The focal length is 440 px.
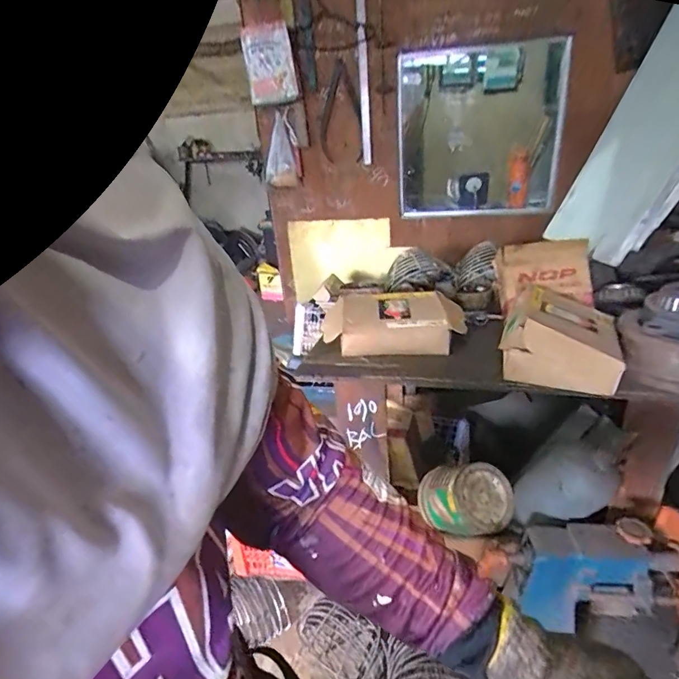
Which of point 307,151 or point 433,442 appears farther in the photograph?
point 307,151

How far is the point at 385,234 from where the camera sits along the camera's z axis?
1862mm

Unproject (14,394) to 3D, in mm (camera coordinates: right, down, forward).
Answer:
(-109, 18, 149)

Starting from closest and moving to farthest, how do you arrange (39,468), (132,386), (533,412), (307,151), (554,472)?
(39,468), (132,386), (554,472), (533,412), (307,151)

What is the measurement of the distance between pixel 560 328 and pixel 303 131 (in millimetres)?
1314

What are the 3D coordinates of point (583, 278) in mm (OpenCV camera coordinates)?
(619, -153, 1113)

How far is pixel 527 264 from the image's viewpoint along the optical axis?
1.170m

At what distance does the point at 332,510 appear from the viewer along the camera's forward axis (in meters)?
0.343

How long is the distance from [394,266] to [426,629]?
49.15 inches

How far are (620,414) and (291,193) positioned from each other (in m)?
1.494

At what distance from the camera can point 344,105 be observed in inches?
65.31

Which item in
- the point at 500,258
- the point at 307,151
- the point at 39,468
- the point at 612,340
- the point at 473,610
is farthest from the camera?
the point at 307,151

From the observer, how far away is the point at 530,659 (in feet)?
1.072

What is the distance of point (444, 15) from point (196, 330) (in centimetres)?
164.7

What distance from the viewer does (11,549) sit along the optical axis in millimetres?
130

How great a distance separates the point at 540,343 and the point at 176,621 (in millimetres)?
817

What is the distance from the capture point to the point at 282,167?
1.824 meters

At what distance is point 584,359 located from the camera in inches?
32.83

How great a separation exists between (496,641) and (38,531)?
1.086 ft

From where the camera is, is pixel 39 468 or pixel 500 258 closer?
pixel 39 468

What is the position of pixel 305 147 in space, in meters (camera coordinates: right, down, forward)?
(-0.138, -0.783, 1.820)

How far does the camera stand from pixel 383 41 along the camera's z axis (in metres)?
1.508

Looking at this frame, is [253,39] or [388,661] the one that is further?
[253,39]
